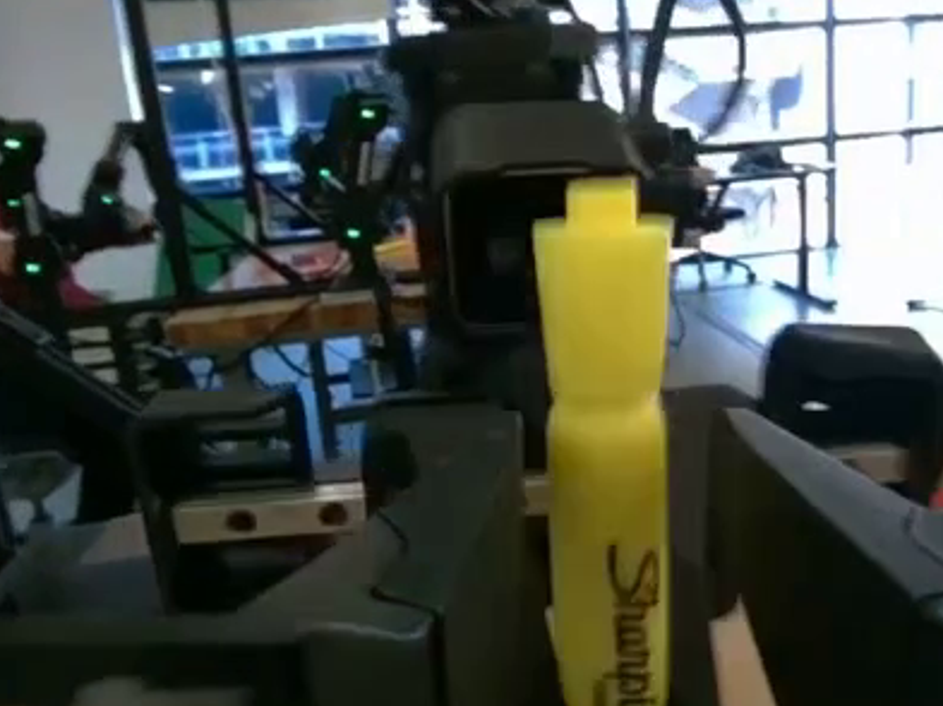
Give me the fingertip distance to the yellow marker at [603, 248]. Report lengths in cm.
3.0

